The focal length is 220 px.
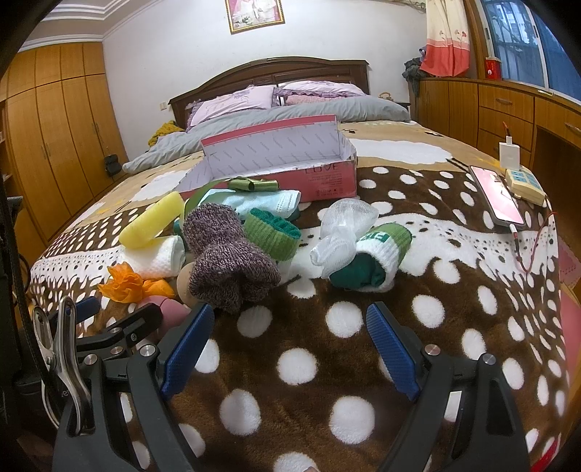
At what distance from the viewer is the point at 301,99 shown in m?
1.386

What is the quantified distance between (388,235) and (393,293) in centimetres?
4.6

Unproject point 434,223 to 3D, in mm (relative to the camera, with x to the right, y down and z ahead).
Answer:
(163, -24, 216)

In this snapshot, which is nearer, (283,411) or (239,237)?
(283,411)

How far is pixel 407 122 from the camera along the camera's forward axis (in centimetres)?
89.8

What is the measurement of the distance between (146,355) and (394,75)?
266.5cm

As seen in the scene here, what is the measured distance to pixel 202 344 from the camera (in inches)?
3.67

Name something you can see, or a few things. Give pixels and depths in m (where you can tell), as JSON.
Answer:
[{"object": "green sock", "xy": [271, 232], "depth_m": 0.166}, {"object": "purple sock", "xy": [225, 254], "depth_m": 0.125}, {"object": "small box", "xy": [525, 183]}, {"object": "grey duvet", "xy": [291, 112], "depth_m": 0.981}, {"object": "green-white sock", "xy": [378, 254], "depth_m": 0.138}, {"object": "phone", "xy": [496, 194]}]

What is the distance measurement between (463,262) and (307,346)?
0.164 metres

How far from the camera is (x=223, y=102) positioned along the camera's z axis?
57.00 inches

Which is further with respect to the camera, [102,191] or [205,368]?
[102,191]

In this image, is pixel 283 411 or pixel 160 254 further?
pixel 160 254

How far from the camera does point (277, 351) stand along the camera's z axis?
13.7cm

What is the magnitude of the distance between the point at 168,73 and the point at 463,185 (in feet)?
9.158

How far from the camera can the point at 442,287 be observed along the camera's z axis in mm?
150

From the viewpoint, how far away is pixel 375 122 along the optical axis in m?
0.891

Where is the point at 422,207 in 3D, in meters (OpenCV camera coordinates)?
(0.162, -0.046, 0.240)

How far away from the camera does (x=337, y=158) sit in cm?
40.4
